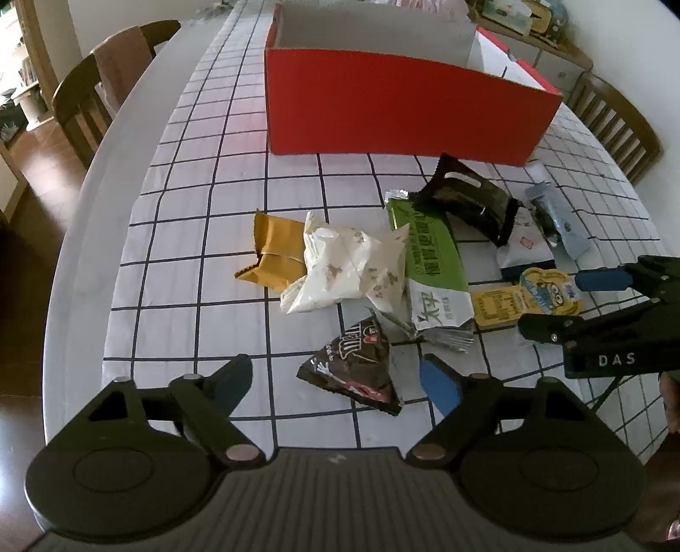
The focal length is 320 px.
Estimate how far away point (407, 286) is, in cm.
19.9
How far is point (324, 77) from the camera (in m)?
0.204
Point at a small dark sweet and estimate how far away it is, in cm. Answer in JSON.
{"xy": [352, 367], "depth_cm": 13.9}
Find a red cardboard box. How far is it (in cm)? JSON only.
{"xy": [360, 77], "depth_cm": 20.6}
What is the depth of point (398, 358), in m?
0.195
